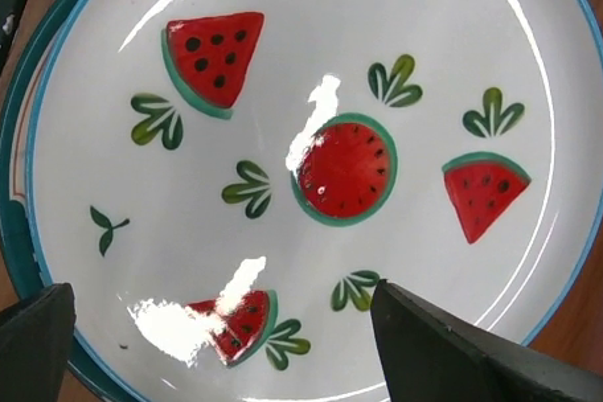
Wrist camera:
Input: Does the gripper lie to the right of the watermelon plate @ x=321, y=37 in the frame? Yes or no?
Output: No
Input: Along the horizontal axis, is the teal-edged plate @ x=15, y=210 to the left of the gripper? Yes or no?
Output: Yes
Input: To get to the watermelon plate @ x=321, y=37, does the teal-edged plate @ x=15, y=210 need to travel up or down in the frame?
Output: Up
